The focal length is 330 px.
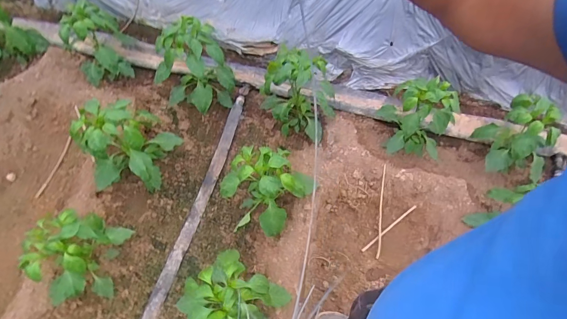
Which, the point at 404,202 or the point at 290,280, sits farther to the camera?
the point at 404,202

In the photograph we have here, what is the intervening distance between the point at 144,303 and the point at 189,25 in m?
1.120

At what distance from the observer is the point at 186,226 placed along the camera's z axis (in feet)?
4.653

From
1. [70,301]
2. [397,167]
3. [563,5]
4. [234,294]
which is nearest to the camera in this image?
[563,5]

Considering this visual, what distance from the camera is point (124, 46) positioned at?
1711mm

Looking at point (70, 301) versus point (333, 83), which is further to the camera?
point (333, 83)

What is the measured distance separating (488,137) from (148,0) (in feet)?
6.059

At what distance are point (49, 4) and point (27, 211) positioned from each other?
3.667 ft

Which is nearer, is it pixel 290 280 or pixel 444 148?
pixel 290 280

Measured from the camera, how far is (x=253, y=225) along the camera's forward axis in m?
1.391

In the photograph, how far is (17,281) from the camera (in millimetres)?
1277

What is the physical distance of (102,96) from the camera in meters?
1.581

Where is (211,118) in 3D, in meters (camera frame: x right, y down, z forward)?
(-0.349, -0.198, 1.629)

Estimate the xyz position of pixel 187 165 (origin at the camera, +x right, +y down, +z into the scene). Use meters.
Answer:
(-0.442, 0.029, 1.548)

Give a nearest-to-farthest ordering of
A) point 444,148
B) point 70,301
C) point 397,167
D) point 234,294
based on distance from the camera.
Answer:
point 234,294, point 70,301, point 397,167, point 444,148

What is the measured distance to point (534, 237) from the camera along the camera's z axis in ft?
0.730

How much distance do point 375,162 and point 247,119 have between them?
0.648 metres

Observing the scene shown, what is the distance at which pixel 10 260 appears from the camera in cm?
132.0

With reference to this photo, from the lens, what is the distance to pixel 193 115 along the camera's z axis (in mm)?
1656

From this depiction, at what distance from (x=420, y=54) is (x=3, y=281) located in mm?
2082

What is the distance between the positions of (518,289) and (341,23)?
1.672 meters

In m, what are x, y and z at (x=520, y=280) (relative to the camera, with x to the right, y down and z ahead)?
(0.164, 0.084, 0.217)

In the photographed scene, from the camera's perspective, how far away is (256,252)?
1343 millimetres
